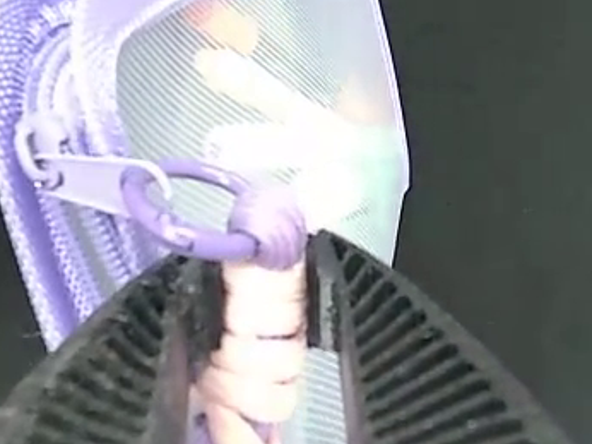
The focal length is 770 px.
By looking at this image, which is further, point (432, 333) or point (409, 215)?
point (409, 215)

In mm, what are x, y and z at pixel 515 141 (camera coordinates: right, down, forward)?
(103, -37, 357)

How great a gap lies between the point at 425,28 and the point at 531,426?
0.900 ft

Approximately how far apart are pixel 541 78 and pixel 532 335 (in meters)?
0.12

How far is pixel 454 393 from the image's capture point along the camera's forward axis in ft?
0.31

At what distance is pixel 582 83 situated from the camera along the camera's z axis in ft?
1.22

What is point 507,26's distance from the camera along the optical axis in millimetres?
353

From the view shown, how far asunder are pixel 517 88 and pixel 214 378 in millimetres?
275

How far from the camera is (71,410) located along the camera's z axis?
9.0 centimetres

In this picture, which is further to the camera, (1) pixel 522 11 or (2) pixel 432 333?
(1) pixel 522 11

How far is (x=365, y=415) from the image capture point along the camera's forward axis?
3.69 inches

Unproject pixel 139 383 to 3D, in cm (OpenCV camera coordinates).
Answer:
(-1.9, 1.9, 9.7)

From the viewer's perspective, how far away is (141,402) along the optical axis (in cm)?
9.4

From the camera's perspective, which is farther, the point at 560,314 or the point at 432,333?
the point at 560,314

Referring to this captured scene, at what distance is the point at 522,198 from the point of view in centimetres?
36.0

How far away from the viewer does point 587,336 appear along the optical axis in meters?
0.38

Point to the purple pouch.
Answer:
(247, 76)

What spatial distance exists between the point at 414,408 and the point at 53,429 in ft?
0.13
